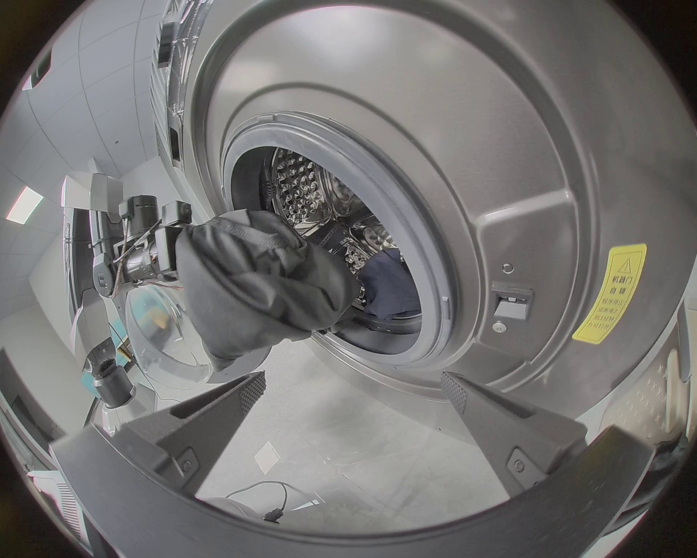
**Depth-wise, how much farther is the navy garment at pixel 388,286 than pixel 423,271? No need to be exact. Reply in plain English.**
My estimate is 210mm.

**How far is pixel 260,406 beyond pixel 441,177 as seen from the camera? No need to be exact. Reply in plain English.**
It's 549mm farther away.

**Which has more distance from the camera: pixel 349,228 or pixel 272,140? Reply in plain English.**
I think pixel 349,228.

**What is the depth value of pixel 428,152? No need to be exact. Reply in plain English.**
It's 66mm away.

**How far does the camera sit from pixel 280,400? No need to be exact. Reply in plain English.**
It's 617mm away.

